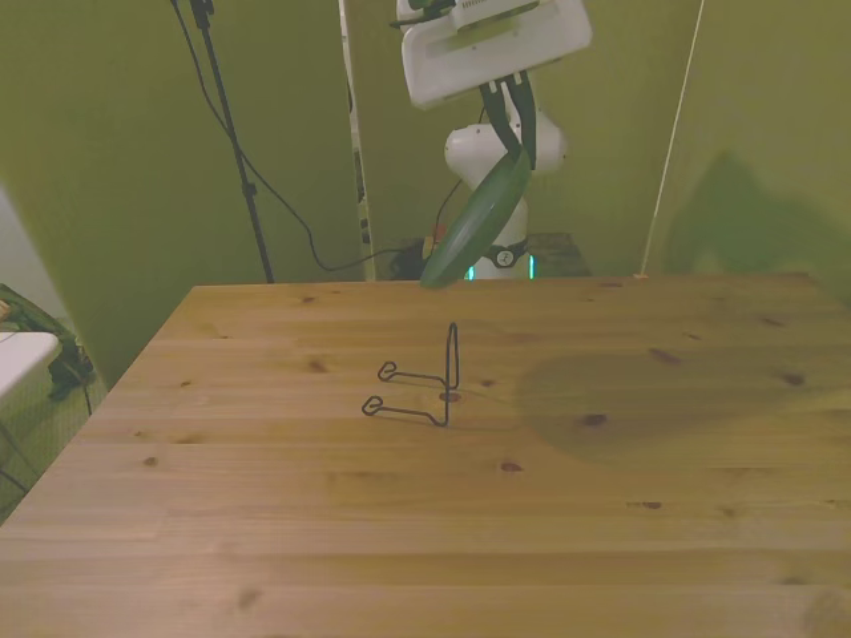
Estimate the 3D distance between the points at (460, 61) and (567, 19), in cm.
11.5
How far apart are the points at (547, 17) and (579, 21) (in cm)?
3.3
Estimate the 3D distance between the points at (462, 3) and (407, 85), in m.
0.096
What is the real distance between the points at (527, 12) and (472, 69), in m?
0.078
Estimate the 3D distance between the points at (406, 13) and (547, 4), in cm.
14.5
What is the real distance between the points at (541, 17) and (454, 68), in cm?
10.1
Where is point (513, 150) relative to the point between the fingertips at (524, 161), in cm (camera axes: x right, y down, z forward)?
-1.4, -0.8, -1.3
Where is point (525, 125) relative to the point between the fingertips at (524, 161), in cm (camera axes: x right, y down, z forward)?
-0.2, -3.3, -1.7
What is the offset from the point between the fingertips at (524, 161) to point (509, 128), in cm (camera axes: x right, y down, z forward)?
-1.9, -3.1, -1.7
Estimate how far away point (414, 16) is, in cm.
52.5
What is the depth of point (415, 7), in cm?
51.8
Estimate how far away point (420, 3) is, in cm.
51.6
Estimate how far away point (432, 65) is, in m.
0.540
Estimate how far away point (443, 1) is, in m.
0.517
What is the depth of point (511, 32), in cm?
53.4
